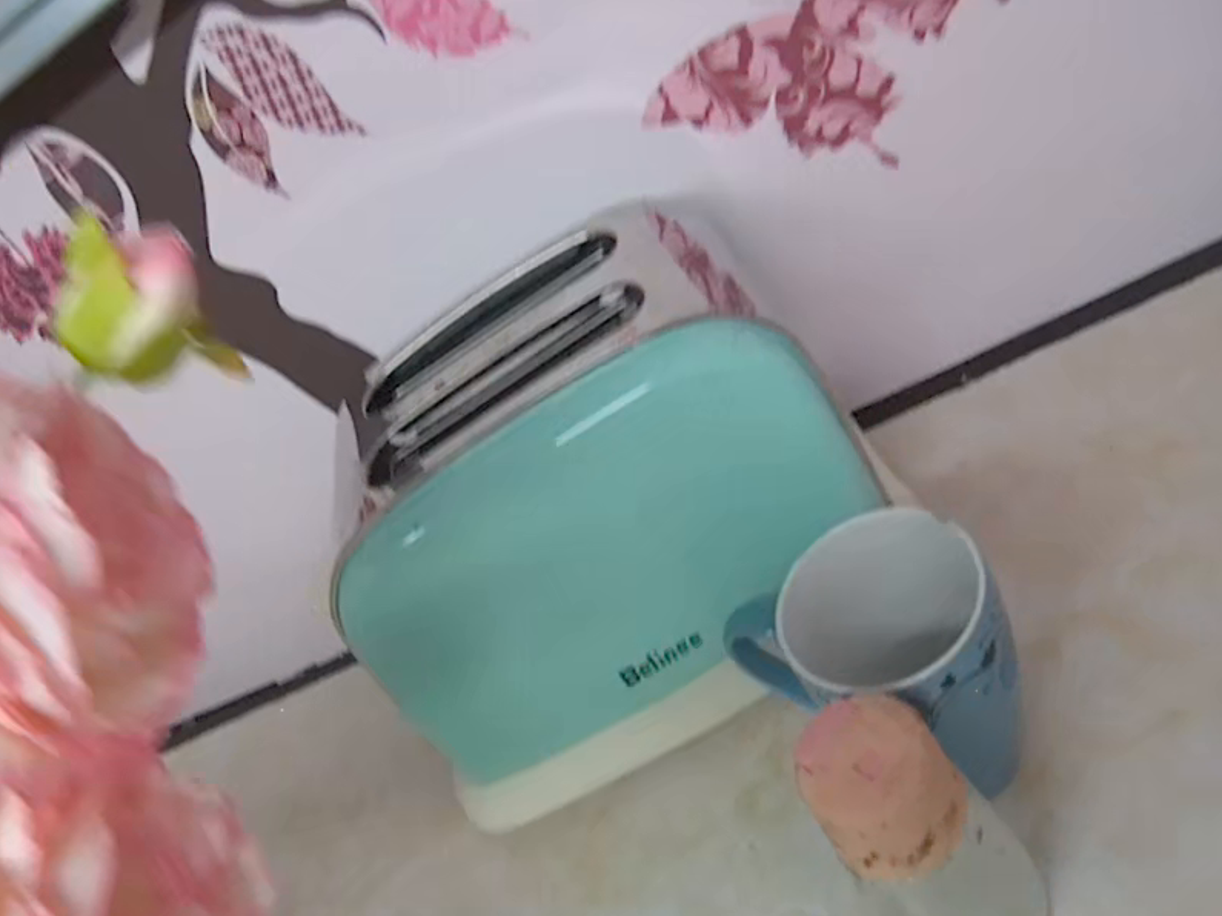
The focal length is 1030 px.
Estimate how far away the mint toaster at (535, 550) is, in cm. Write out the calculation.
Actual size ≈ 24.0 cm
Endpoints: (364, 666), (811, 364)
Apparent size = √((811 − 364)² + (666 − 364)²) = 539 px
Distance from the camera = focal length × actual size / apparent size = 1030 × 24.0 / 539 = 45.9 cm
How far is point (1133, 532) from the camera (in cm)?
47.7
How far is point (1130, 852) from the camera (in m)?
0.39
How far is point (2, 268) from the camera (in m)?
0.61
